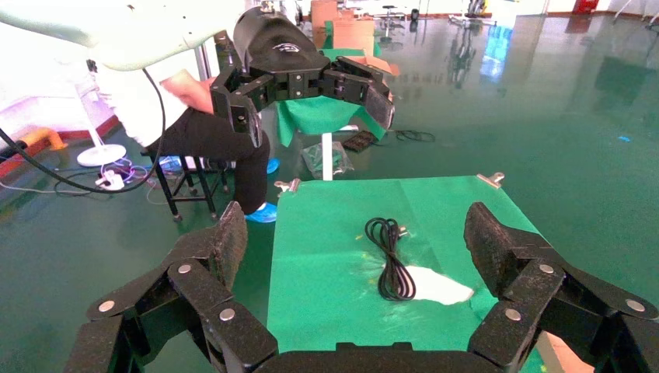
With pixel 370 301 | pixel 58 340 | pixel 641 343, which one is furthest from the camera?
pixel 58 340

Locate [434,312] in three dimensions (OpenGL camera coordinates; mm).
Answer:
(181, -216, -595)

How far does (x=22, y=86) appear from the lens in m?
2.21

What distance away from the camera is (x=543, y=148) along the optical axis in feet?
7.31

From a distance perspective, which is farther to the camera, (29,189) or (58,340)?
(29,189)

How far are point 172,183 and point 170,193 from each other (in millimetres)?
284

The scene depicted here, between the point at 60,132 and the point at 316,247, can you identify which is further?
the point at 60,132

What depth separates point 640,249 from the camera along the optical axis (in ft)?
4.80

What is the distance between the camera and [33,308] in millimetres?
1374

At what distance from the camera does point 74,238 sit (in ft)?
5.64

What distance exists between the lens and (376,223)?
776 mm

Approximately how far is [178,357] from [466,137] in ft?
7.08

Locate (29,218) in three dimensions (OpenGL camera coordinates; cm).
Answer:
(-166.8, -15.7, -185.5)

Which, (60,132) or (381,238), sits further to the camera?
(60,132)

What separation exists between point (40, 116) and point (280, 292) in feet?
9.17

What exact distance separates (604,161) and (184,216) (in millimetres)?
2526

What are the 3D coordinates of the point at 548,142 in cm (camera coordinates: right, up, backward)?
(147.5, 32.5, -229.1)

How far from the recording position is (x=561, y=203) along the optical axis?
68.54 inches

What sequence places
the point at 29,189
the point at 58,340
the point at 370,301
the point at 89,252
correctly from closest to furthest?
the point at 370,301 → the point at 58,340 → the point at 89,252 → the point at 29,189

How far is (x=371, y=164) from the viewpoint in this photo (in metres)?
2.13

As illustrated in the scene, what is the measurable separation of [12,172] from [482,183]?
2.88m

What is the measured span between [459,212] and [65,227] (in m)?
1.99

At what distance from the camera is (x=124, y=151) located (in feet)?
7.73
